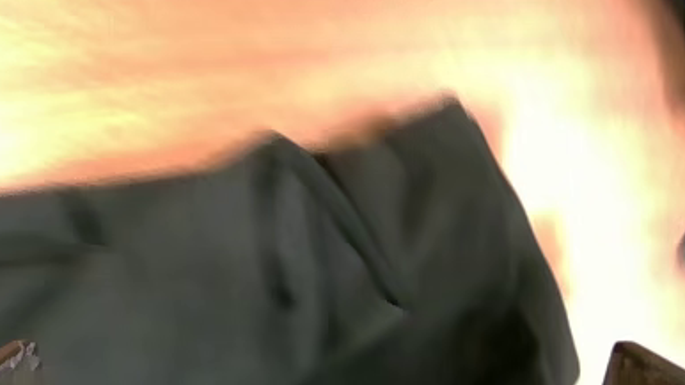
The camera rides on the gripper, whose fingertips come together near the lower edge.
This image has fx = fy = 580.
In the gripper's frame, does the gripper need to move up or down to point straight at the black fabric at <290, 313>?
down
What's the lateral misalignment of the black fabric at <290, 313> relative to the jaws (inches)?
0.6 to the left
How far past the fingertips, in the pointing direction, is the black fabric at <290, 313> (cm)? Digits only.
12.0
